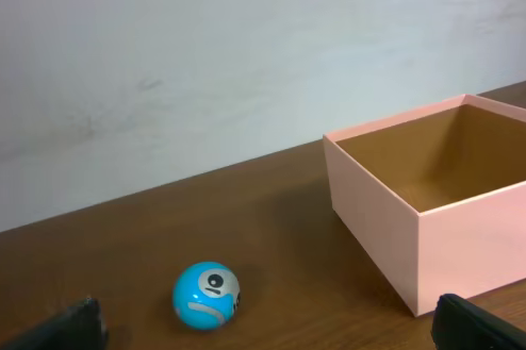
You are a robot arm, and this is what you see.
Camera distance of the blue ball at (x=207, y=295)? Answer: 28.6cm, roughly.
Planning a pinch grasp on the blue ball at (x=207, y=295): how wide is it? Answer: Just about 5.6cm.
